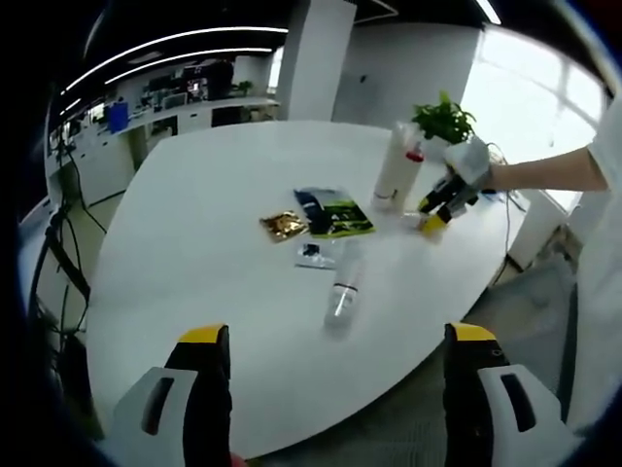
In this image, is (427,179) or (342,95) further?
(342,95)

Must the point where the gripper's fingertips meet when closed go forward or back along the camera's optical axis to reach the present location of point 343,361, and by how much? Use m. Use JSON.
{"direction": "forward", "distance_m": 0.064}

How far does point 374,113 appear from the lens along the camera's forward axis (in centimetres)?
264.4

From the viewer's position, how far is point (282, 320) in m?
0.213

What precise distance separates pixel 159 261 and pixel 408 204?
1.697ft

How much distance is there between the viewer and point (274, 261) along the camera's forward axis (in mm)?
274

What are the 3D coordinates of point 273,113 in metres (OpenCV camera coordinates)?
(-0.722, -1.591, 2.172)

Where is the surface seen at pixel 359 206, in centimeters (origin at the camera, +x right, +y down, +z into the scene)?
(5.8, -6.8, 41.6)

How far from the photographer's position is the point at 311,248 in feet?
0.989

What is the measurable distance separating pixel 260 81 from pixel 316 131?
5.244 metres

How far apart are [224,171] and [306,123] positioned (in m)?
0.762

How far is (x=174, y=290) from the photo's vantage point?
20.3 centimetres

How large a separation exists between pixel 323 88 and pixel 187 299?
3029 millimetres

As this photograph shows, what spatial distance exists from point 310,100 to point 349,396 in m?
3.048

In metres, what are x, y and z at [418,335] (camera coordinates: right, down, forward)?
(0.109, 0.119, 0.221)

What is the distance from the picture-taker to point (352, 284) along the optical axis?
23.3cm

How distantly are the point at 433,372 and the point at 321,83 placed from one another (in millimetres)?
3085

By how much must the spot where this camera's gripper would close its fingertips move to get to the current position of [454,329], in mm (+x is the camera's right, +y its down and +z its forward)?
(69, -3, -36)

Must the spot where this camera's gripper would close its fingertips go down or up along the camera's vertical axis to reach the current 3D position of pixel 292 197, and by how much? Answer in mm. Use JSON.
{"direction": "up", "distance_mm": 133}

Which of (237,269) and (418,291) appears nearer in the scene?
(237,269)

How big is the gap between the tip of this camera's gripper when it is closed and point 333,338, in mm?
101

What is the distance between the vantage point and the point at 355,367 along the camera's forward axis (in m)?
0.185

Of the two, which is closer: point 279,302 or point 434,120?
point 279,302

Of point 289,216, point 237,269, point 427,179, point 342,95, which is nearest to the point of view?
point 237,269

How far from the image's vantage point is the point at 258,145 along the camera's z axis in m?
0.618

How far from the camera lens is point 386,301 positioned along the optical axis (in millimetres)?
255

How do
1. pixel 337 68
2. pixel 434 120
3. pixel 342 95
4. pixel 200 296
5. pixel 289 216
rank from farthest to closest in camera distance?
pixel 342 95
pixel 337 68
pixel 434 120
pixel 289 216
pixel 200 296
